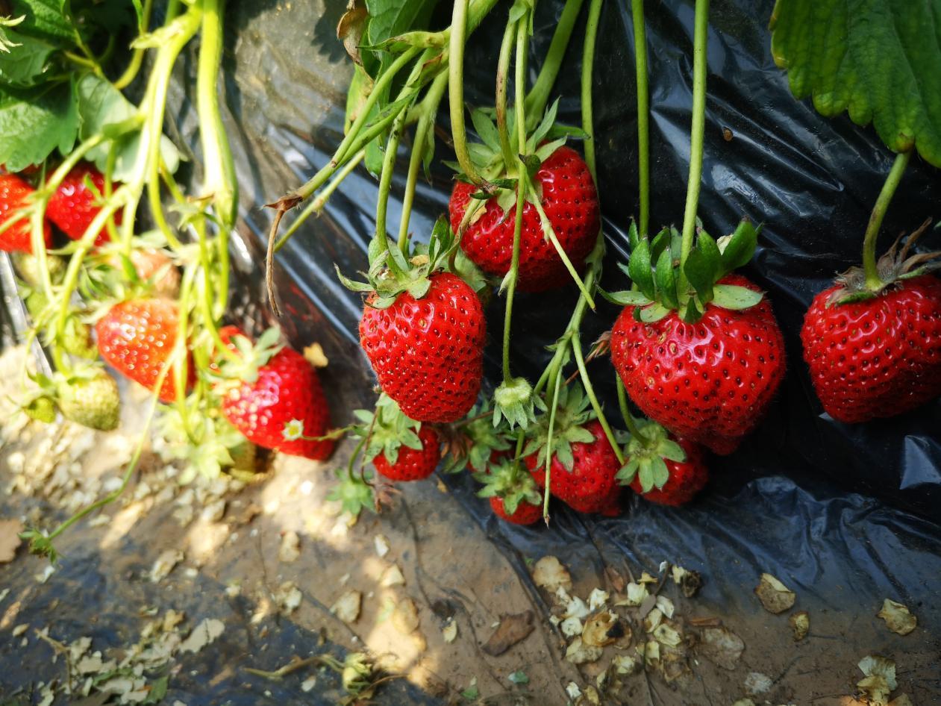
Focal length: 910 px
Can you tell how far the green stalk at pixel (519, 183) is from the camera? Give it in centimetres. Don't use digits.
Twenty-one centimetres.
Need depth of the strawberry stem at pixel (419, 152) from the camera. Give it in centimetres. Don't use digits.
Twenty-four centimetres.
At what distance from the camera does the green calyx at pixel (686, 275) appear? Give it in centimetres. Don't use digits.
Twenty-one centimetres.
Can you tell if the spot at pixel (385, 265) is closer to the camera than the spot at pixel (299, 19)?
Yes.
